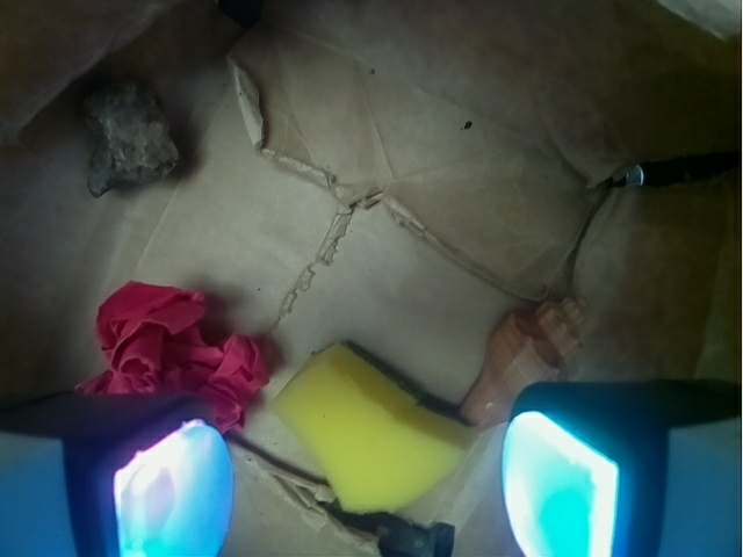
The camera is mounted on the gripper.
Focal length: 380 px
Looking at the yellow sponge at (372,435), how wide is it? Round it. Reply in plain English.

The width across the yellow sponge at (372,435) works out to 6 cm.

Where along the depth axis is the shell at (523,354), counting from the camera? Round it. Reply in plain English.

The picture puts the shell at (523,354) at a depth of 13 cm.

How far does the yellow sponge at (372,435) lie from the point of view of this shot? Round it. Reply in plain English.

The range from the camera to the yellow sponge at (372,435) is 12 cm.

